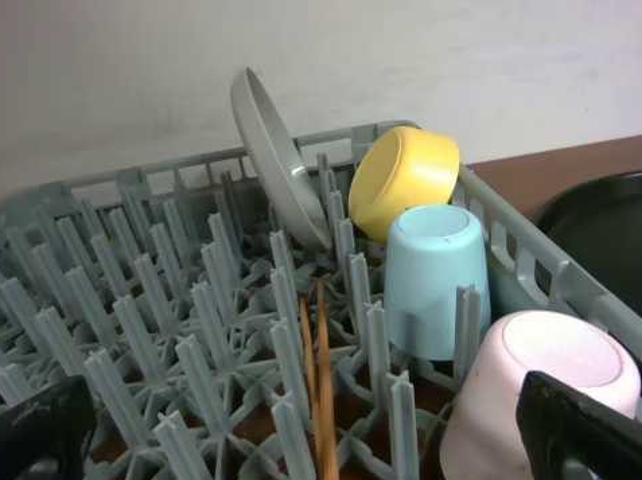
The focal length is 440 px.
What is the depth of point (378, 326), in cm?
24.9
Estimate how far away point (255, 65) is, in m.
0.545
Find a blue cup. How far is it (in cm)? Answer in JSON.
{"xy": [435, 249], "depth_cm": 25.7}
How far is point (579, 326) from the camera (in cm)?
19.2
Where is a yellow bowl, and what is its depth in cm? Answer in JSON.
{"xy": [405, 176], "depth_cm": 35.8}
